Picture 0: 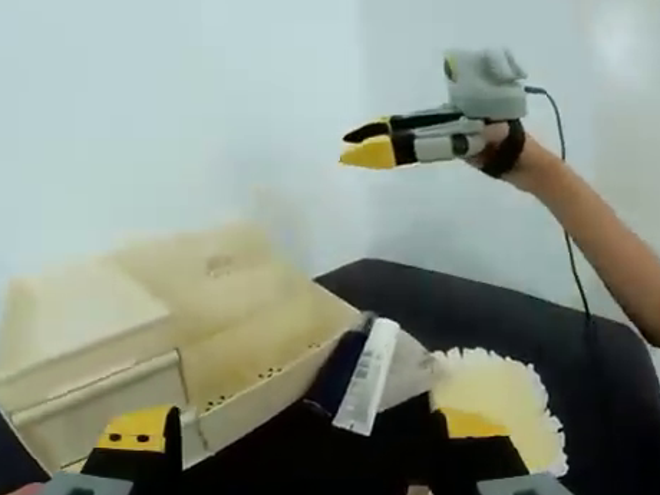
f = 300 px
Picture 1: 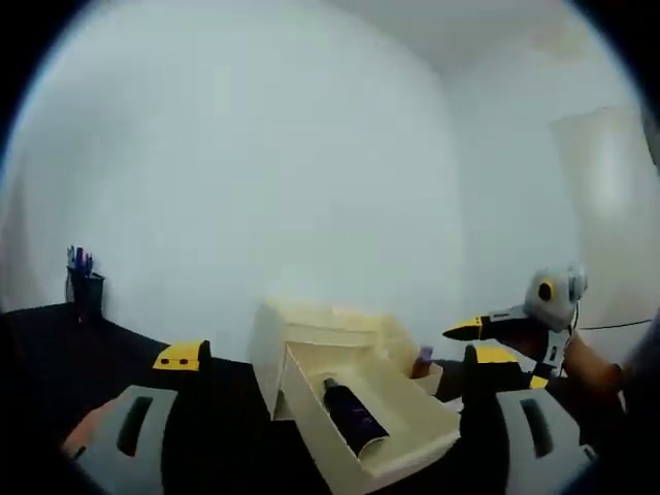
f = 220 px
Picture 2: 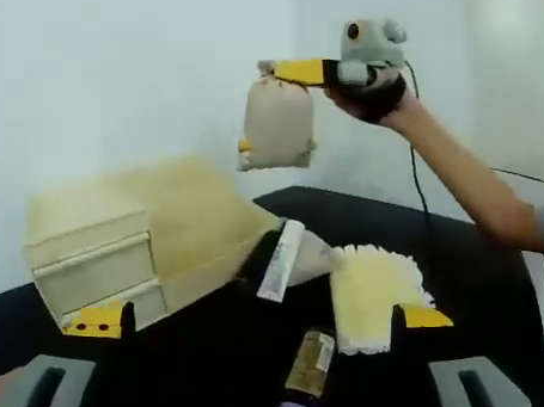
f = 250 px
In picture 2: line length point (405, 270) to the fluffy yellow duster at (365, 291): 8.0cm.
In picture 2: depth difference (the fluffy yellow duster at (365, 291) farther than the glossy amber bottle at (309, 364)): 11.1cm.
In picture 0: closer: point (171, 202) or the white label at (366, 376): The white label at (366, 376).
